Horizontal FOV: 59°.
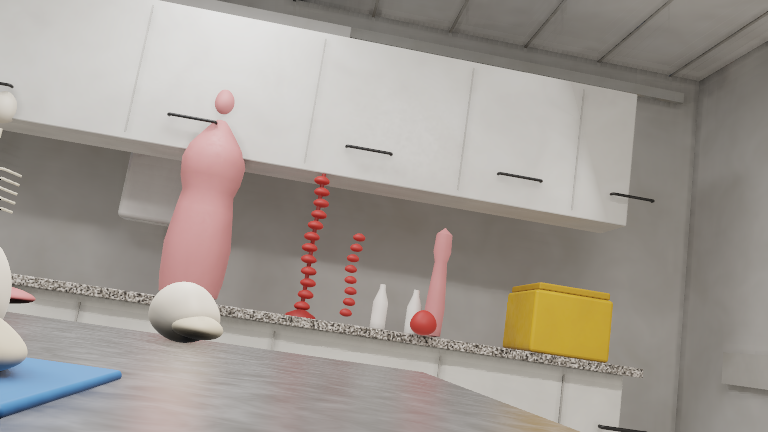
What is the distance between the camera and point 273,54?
12.913ft

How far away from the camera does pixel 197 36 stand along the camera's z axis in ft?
12.770

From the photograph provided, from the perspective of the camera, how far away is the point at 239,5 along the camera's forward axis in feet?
15.641

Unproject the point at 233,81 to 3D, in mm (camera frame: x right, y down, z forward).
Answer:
(-860, -769, 3880)

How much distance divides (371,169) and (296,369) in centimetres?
280.8

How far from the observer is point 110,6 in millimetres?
3852

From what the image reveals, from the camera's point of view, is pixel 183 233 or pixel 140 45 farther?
pixel 140 45

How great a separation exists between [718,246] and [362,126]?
2.737 meters

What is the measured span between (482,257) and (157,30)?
266.1 cm

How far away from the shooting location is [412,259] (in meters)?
4.886

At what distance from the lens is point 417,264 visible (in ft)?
16.028

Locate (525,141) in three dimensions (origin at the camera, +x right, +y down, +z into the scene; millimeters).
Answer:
(847, -446, 4061)

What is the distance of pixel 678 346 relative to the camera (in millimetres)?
5052

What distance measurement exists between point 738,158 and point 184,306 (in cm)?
446.1

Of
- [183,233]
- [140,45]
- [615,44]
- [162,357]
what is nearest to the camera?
[162,357]

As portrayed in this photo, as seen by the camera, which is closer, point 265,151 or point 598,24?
point 265,151

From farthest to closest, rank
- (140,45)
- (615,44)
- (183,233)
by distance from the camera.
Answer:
(615,44), (140,45), (183,233)

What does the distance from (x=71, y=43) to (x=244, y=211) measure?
155.8 cm

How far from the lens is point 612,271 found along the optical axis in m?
5.074

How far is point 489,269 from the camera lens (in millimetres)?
4950

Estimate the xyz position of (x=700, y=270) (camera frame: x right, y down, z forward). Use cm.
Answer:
(231.8, 39.9, 496.9)

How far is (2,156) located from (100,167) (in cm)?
64.4

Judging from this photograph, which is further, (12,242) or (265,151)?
(12,242)
